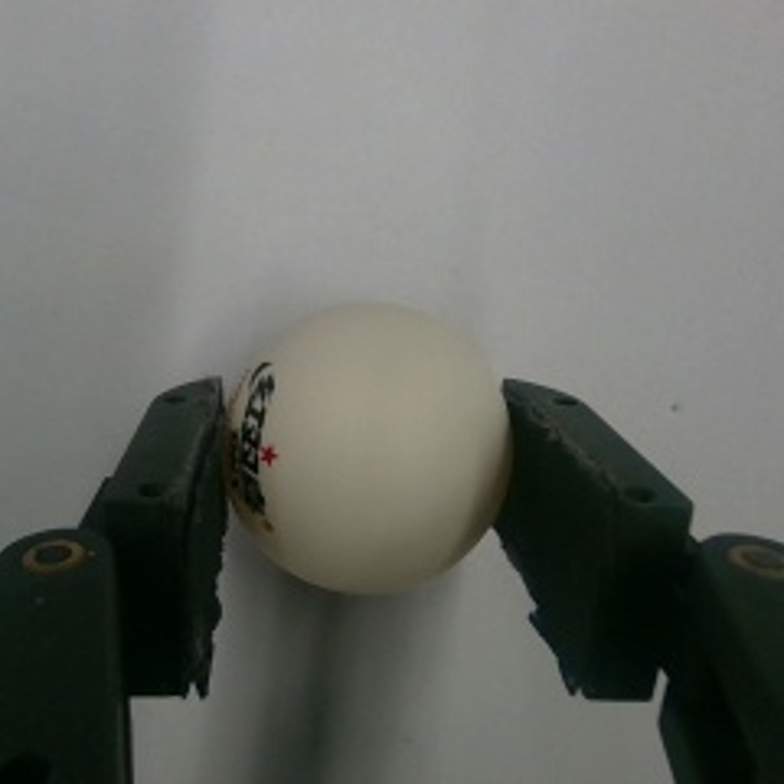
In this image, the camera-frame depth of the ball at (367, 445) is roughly 7.5 centimeters.
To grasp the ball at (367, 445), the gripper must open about 3.3 centimeters.
